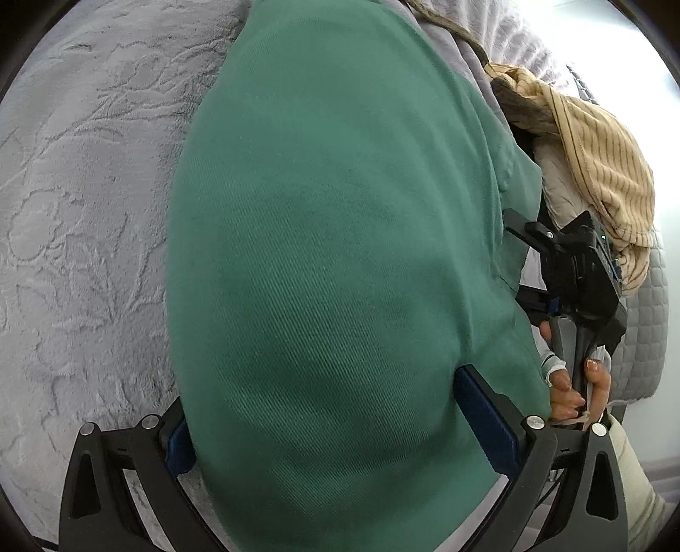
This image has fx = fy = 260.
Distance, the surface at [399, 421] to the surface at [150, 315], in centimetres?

Close to 9.1 centimetres.

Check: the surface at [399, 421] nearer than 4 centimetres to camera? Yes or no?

no

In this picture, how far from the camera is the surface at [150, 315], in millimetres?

I'd say 73 millimetres.

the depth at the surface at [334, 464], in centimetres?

The surface at [334, 464] sits about 6.5 centimetres away.

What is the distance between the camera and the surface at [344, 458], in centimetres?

The surface at [344, 458] sits about 6.7 centimetres away.

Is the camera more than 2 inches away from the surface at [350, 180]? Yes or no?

yes

